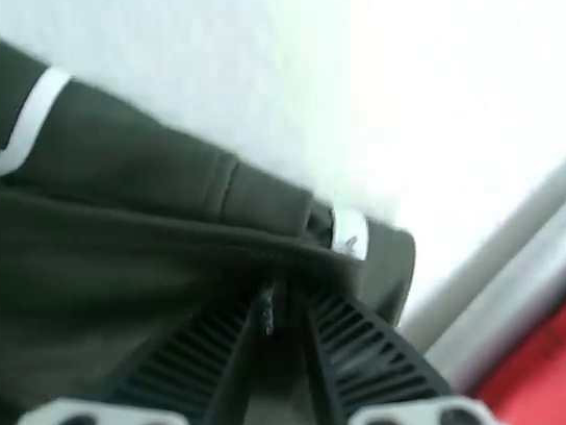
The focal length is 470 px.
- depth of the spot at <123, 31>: 0.12 m
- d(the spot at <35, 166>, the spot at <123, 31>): 0.04 m
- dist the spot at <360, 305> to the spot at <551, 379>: 0.05 m
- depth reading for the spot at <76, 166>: 0.12 m
